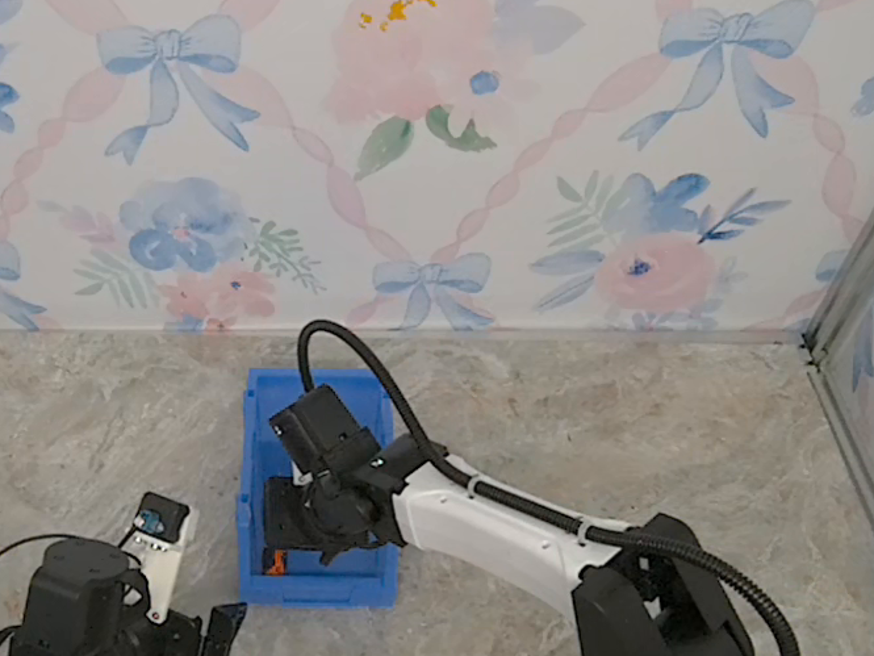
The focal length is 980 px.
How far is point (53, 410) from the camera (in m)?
1.155
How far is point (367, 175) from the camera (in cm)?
108.8
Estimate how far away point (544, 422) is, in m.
1.144
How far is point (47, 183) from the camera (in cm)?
109.2
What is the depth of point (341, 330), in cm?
80.2
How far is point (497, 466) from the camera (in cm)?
110.7
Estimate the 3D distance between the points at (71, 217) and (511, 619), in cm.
65.9
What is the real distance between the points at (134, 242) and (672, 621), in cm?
76.8
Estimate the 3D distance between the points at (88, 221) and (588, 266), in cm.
59.5
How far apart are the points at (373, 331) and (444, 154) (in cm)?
26.2
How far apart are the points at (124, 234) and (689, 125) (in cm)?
63.2
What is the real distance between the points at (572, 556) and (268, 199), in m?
0.638
